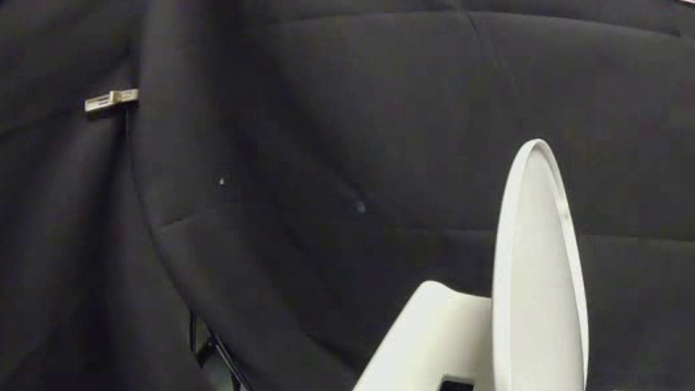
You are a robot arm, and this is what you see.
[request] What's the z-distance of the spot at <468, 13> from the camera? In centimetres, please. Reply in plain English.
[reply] I'd say 58.2 cm.
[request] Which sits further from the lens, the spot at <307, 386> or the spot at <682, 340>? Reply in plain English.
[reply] The spot at <307, 386> is more distant.
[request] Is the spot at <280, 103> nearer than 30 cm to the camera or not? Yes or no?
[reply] No.
